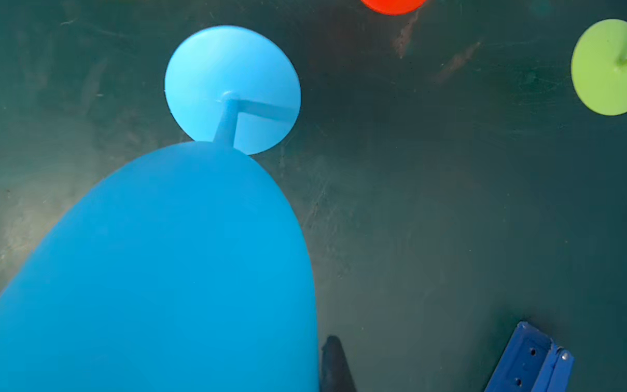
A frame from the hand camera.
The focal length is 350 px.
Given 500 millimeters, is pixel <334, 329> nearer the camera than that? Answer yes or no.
Yes
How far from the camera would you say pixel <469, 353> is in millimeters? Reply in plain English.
The camera is 309 millimeters from pixel <469, 353>.
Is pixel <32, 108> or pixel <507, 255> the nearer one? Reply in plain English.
Pixel <32, 108> sits closer.
